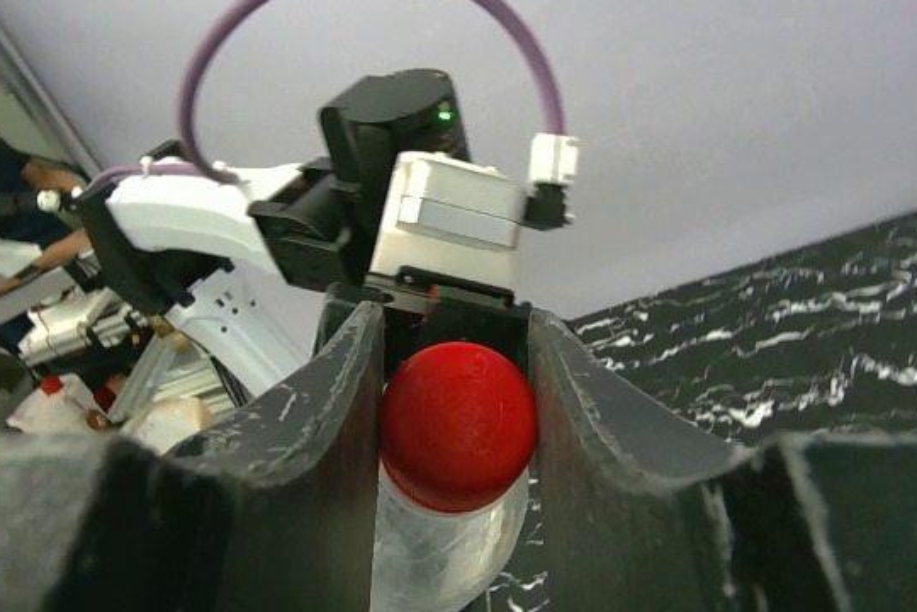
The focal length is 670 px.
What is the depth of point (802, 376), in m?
0.679
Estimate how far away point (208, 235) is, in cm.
45.7
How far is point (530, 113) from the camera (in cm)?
80.1
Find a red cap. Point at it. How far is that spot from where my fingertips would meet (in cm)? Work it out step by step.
Where the fingertips would meet: at (464, 325), depth ≈ 14.9 cm
Red cap: at (459, 417), depth ≈ 12.2 cm
Ahead = object depth - fingertip depth = 12.2 - 14.9 = -2.7 cm
Right of the fingertips ≈ -0.1 cm
Down from the fingertips ≈ 1.4 cm
Straight-line distance = √(ahead² + right² + down²) = √((-2.7)² + (-0.1)² + 1.4²) = 3.0 cm
